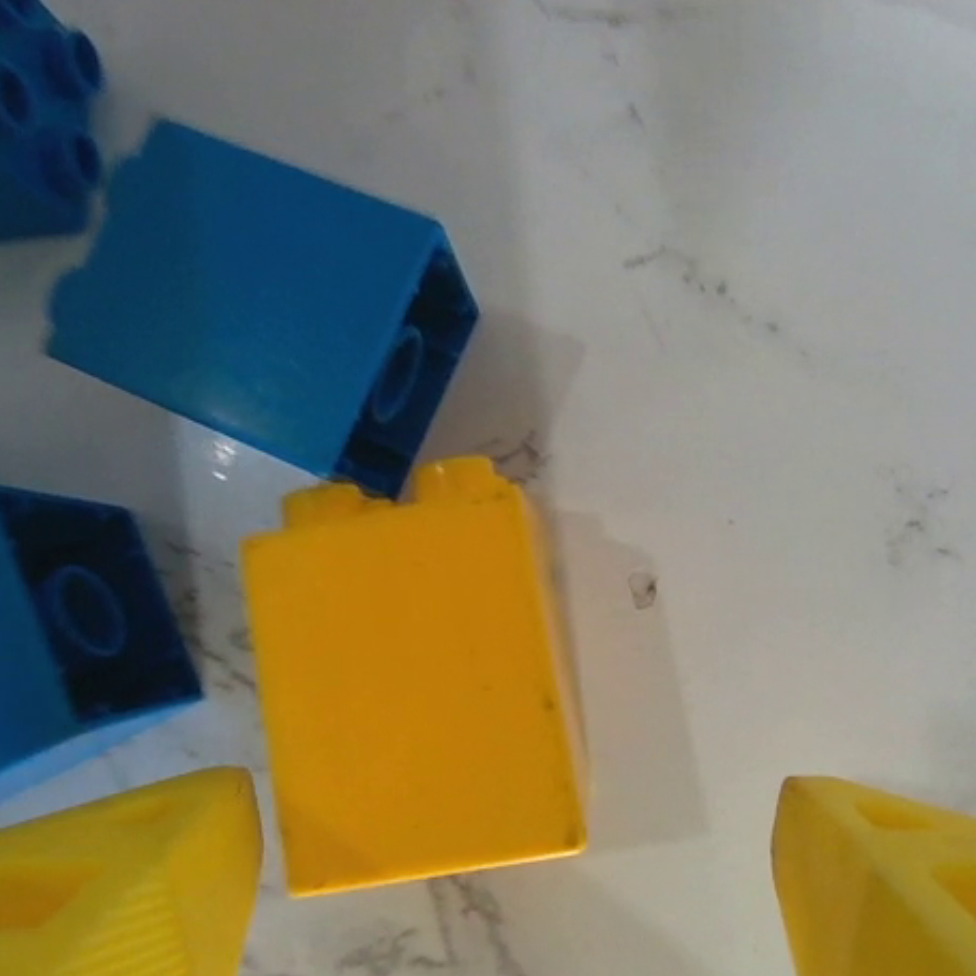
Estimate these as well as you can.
Going to the yellow lego at (419, 704) after the blue brick at (1, 633), would the gripper head left or right?
[1] left
[2] right
Answer:
2
Seen from the camera, is the motion right or left when the hand shifts sideways from where the blue brick at (1, 633) is to where the yellow lego at (419, 704) is?
[1] left
[2] right
Answer:
2
Suppose the image is mirrored so that its left and right trade places. Is the blue lego at (286, 307) then on the left or right side?
[1] right
[2] left
Answer:
1
